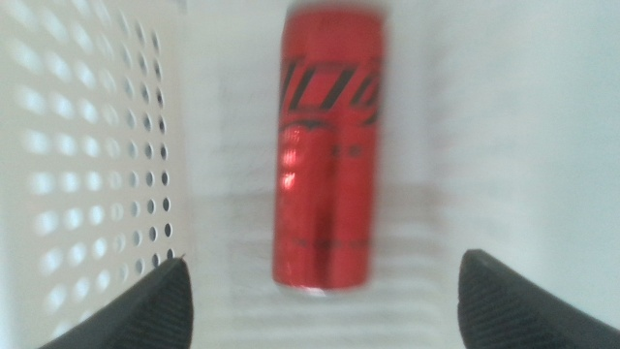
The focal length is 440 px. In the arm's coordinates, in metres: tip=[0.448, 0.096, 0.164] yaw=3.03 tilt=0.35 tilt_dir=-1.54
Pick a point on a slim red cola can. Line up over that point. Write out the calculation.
Slim red cola can: at (341, 200)
Going straight down, the gripper lands at: (329, 236)
Gap right in the image ≈ 0.007 m
Gap up in the image ≈ 0.017 m
Image right, in the arm's axes = (cos(yaw), sin(yaw)) = (cos(3.03), sin(3.03)) = (-0.994, 0.111)
Image up, in the arm's axes = (-sin(yaw), cos(yaw)) = (-0.111, -0.994)
Move = gap right * image right + gap up * image up = 0.007 * (-0.994, 0.111) + 0.017 * (-0.111, -0.994) = (-0.009, -0.016) m
New position = tip + move = (0.448, 0.096) + (-0.009, -0.016) = (0.439, 0.080) m
Length of the move = sqrt((-0.009)^2 + (-0.016)^2) = 0.018 m
Lined up before the move (within 0.02 m)? 0.018 < 0.02, so yes
